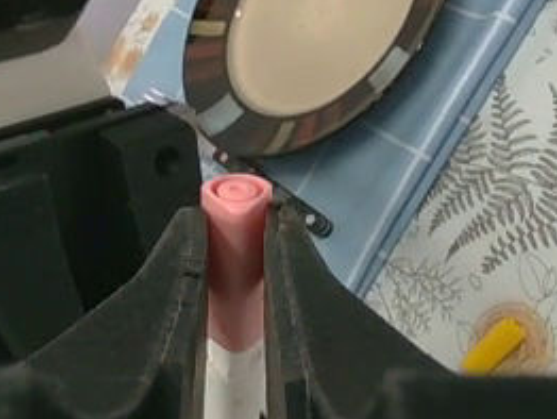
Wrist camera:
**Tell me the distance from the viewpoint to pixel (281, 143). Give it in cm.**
Approximately 49.8cm.

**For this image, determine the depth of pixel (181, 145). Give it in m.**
The depth is 0.204m.

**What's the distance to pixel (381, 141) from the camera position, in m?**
0.468m, roughly.

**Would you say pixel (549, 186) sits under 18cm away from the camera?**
no

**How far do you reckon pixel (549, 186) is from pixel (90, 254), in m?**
About 0.259m, straight-line.

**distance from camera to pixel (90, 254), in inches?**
Roughly 8.2in.

